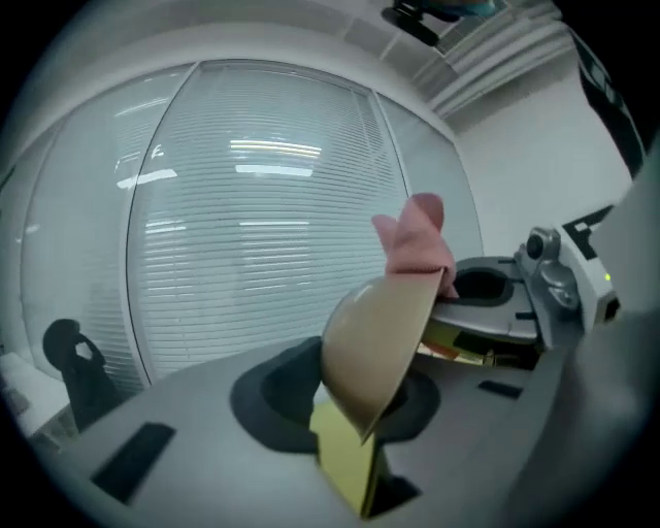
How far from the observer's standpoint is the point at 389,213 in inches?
24.88

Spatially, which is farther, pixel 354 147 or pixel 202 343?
pixel 354 147

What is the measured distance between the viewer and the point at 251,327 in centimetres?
39.5

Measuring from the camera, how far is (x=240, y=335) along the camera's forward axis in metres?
0.381

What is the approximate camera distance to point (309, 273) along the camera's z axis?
47.5 cm

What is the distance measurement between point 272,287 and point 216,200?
1.012ft

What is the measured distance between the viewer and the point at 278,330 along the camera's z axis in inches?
16.73

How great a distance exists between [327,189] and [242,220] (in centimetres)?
30.4

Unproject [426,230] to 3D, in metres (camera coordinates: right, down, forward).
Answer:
(0.055, -0.018, 0.080)

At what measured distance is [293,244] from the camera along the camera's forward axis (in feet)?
1.518

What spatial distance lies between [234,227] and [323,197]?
303 mm

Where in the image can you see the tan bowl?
(370, 351)

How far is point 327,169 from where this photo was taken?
1.749ft

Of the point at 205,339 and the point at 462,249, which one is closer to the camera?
the point at 205,339

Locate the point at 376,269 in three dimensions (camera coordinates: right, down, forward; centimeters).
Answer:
(17.6, 2.7, 57.9)

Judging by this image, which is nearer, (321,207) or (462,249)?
(321,207)

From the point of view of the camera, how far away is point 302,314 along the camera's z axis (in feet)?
1.498

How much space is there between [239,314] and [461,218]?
144.6cm
